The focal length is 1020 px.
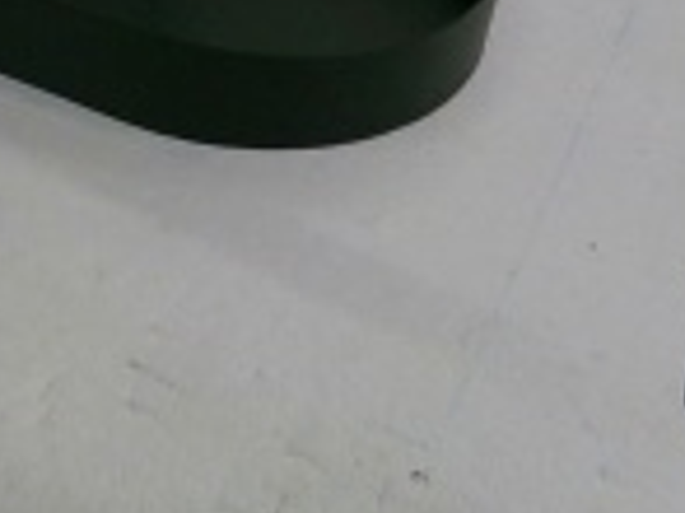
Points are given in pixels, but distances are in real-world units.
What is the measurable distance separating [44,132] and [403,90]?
0.095 metres

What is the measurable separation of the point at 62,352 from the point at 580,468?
0.111 meters

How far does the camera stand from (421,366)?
226mm

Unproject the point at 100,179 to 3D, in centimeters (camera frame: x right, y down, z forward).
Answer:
(-6.1, -1.9, 25.3)

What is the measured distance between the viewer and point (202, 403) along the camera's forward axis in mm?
209

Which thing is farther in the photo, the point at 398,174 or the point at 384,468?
the point at 398,174

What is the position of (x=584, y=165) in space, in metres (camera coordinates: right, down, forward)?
(0.065, -0.024, 0.286)

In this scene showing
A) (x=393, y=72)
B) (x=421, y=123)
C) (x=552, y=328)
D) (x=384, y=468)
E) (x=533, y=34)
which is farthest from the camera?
(x=533, y=34)

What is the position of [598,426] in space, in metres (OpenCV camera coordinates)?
(0.054, 0.037, 0.222)

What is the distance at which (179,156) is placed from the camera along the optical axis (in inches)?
10.39

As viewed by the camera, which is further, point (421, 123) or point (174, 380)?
point (421, 123)

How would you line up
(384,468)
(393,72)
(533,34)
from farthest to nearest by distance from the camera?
(533,34) → (393,72) → (384,468)

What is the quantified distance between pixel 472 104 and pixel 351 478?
0.135 meters

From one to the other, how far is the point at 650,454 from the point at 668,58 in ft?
0.520

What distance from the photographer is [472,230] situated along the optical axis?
10.26 inches

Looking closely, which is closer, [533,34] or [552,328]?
[552,328]

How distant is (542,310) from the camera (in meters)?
0.244

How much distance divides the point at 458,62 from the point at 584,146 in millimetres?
42

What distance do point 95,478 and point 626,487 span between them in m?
0.108

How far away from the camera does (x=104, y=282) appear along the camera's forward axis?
22.8 centimetres

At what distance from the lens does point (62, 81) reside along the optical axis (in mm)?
269

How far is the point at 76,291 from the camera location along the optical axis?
226mm

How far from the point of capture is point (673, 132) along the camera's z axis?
30.4 cm
